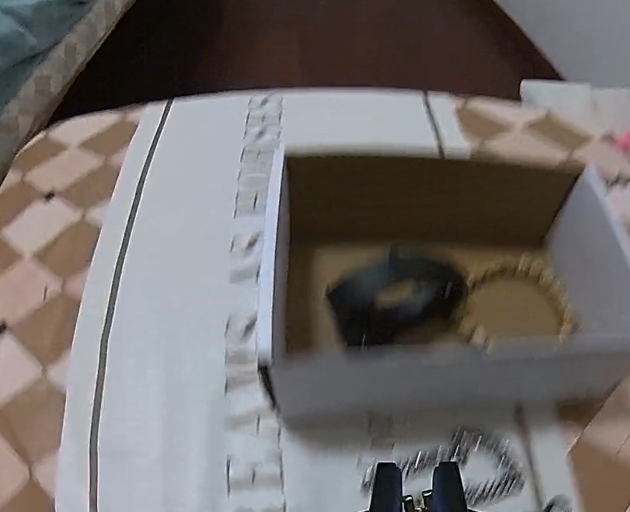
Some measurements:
(1) What's the range from the camera to the table @ (22, 368)? Roughly is fine.
Solution: ~25 cm
(2) What's the range from the camera to the white cardboard box @ (604, 259)? Roughly is fine.
Solution: ~22 cm
(3) What's the range from the camera to the spot at pixel (214, 412)? Roughly is fine.
Solution: ~23 cm
(4) What's the range from the camera to the spot at pixel (311, 290)? Roughly is fine.
Solution: ~27 cm
(5) What's the range from the camera to the spot at pixel (241, 188)? Roughly is fine.
Solution: ~33 cm
